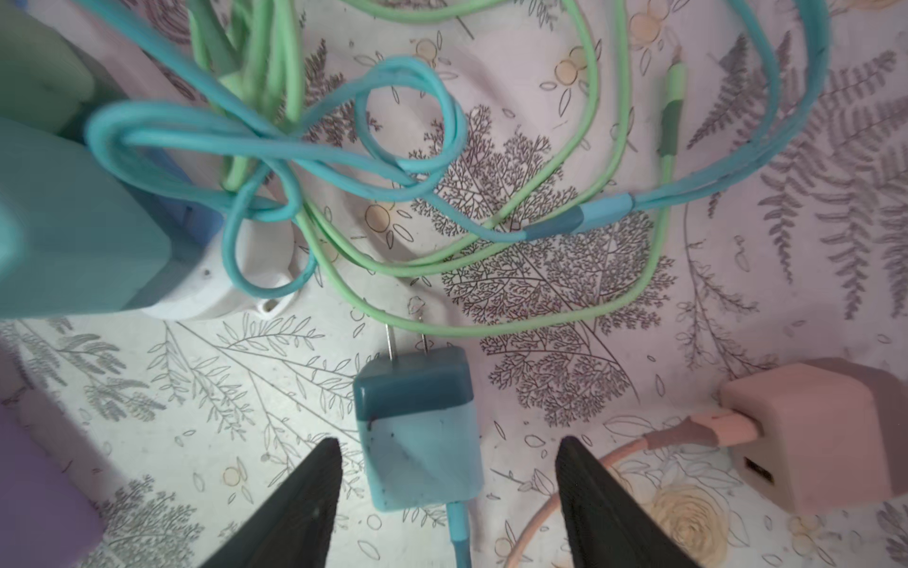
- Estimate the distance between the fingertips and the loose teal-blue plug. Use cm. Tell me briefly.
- I'd put it at 1.7 centimetres.
